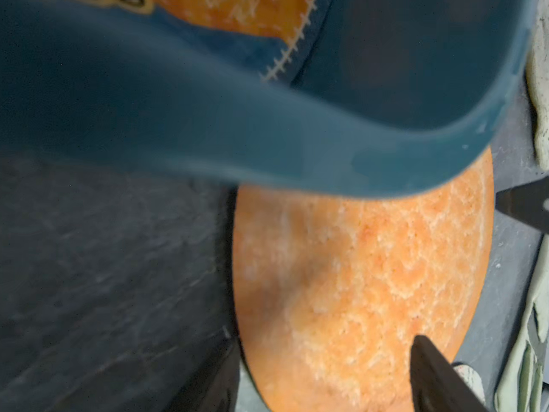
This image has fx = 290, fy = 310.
Could you estimate how far point column 111, row 175 is from the camera? Reply in plain English.
Measured from the camera, point column 111, row 175 is 0.082 m away.
What distance separates point column 510, row 330 from the camera? Reply in plain English.
In camera coordinates, point column 510, row 330 has a depth of 0.268 m.
Which is the closer of the two, point column 7, row 341 or point column 336, row 382? Reply in plain English.
Out of point column 7, row 341 and point column 336, row 382, closest to the camera is point column 7, row 341.
